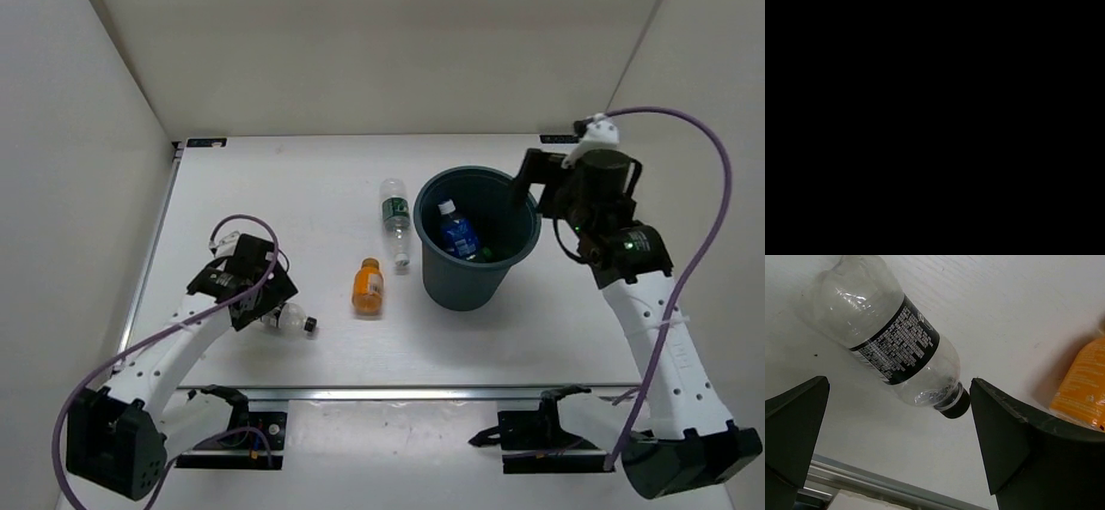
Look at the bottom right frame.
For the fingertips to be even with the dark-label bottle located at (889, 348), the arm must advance 0.026 m.
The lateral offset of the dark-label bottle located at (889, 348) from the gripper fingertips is 0.006 m left.
